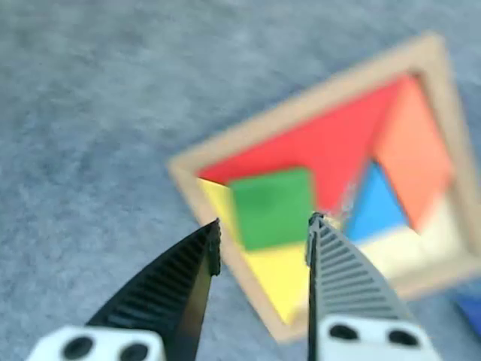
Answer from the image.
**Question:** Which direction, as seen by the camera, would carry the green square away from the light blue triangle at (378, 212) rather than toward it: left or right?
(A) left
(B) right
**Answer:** A

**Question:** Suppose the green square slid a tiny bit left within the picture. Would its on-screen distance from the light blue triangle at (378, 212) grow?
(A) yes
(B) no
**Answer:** A

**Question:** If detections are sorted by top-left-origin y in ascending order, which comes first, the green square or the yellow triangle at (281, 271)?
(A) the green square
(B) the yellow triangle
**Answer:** A

